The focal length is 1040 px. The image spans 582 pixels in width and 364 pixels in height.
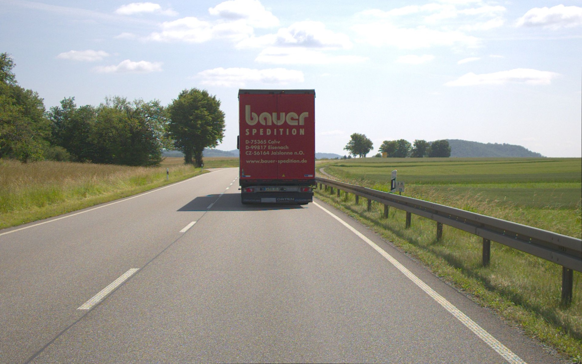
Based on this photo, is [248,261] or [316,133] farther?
[316,133]

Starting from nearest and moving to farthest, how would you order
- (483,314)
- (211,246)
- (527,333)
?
(527,333)
(483,314)
(211,246)

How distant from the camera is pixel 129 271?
14.5 m

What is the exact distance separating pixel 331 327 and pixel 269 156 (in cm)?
2429

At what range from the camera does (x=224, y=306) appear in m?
11.1

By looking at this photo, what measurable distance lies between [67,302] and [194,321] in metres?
1.95

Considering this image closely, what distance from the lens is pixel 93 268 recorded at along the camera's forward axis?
15021 mm

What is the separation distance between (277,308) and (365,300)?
4.05 feet

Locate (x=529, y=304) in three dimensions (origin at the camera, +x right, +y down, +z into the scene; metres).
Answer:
(2.59, 1.35, 11.18)

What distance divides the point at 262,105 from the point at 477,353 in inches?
1018

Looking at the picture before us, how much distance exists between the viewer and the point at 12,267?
13.8 metres

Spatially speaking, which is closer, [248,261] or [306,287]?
[306,287]

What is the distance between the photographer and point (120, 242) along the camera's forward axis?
1956cm

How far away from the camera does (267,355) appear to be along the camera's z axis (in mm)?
8256

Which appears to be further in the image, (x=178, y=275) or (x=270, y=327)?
(x=178, y=275)

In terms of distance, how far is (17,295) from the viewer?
39.5ft

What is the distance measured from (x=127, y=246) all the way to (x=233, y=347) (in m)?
10.3

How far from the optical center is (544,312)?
10.4 meters

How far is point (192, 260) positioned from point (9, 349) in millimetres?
7669

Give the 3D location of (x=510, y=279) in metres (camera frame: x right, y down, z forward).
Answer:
(2.80, 1.27, 13.16)

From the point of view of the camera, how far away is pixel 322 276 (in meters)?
14.1

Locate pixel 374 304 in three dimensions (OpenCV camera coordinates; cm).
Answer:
(92, 136, 1125)

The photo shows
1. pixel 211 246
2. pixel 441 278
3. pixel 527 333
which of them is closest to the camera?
pixel 527 333
